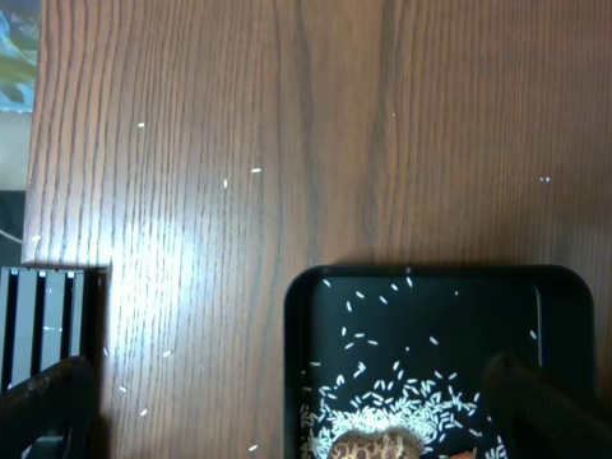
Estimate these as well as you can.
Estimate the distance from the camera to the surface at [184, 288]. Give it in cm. 29.4 cm
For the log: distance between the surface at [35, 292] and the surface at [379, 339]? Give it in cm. 23.9 cm
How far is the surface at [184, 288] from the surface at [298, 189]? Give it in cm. 10.9 cm
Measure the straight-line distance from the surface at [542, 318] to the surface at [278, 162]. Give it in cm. 21.3 cm
